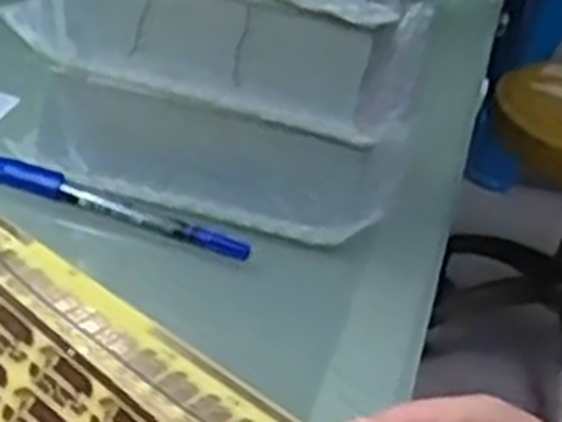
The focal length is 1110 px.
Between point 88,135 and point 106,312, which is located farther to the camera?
point 88,135

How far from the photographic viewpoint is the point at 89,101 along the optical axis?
1.657 feet

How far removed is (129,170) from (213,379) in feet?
0.42

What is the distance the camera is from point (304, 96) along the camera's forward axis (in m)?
0.48

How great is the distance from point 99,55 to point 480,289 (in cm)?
116.1

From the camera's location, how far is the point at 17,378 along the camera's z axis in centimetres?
27.4

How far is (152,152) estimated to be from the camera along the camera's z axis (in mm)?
510

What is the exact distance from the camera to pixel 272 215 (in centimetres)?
51.6

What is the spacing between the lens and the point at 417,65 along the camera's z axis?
0.52 metres

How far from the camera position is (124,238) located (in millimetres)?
510

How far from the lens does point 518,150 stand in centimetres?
142.5

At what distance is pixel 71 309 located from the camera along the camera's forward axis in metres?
0.45

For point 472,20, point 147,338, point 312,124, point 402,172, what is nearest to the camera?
point 147,338

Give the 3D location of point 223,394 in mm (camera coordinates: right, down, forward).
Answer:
(-22, 70, 424)

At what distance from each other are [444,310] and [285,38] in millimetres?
1156

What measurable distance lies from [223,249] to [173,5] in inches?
4.40

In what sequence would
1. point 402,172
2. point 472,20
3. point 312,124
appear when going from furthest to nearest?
point 472,20
point 402,172
point 312,124

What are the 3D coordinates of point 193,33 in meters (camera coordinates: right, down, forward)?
(-0.038, -0.077, 0.481)

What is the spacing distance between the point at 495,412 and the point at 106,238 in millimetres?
248

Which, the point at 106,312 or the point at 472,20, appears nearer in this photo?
the point at 106,312

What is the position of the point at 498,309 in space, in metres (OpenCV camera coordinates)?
(0.298, 0.135, 1.589)

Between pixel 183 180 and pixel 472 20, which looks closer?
pixel 183 180

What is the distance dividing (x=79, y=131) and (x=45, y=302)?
0.10 meters
